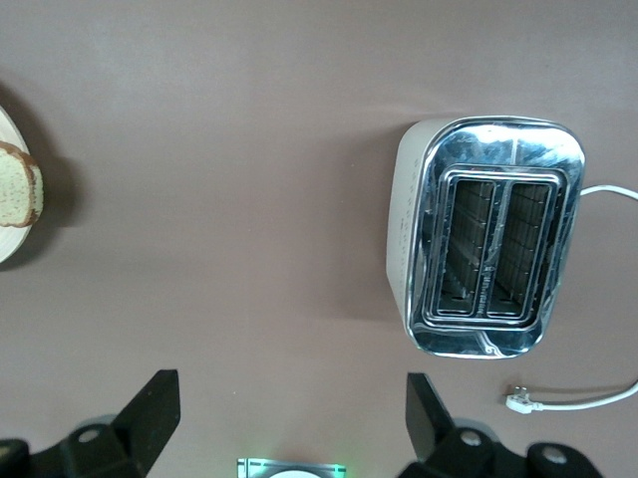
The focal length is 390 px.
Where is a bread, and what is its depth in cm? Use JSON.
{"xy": [21, 176], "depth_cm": 48.5}
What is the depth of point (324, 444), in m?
0.675
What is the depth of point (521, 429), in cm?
65.4
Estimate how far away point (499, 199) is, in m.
0.362
